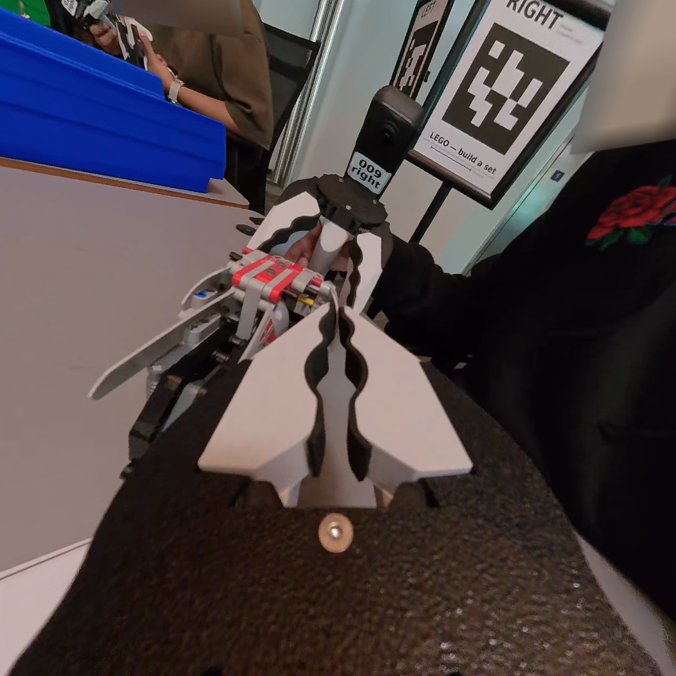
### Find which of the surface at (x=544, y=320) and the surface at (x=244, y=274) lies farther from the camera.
The surface at (x=544, y=320).

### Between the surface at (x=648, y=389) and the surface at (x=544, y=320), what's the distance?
9.2 cm.

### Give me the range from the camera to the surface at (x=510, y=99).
53.9 cm.

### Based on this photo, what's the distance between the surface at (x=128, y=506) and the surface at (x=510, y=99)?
78.0 cm.

